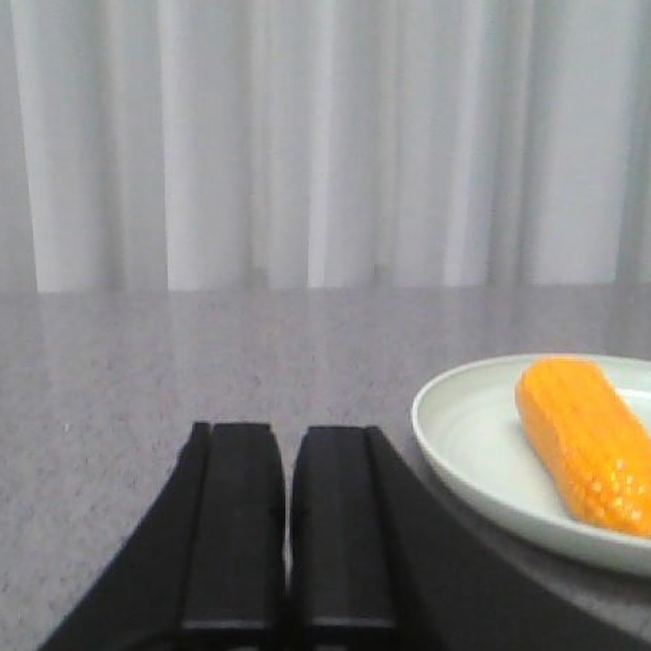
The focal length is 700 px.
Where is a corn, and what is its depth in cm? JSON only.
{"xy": [600, 458], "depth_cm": 30.3}
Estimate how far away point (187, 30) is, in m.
0.66
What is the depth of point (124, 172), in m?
0.71
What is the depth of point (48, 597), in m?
0.27
